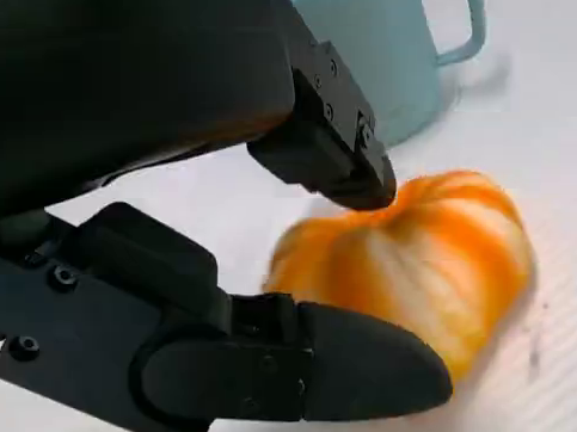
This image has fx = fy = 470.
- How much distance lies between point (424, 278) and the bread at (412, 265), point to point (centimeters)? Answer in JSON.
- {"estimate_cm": 0.5}
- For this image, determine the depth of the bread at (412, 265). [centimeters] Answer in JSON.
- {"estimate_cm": 14.5}
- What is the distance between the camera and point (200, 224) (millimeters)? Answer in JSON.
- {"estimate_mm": 312}
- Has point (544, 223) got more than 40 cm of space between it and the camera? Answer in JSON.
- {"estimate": false}
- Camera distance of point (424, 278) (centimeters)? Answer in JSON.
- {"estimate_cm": 14.2}
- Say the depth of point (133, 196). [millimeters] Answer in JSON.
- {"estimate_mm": 398}
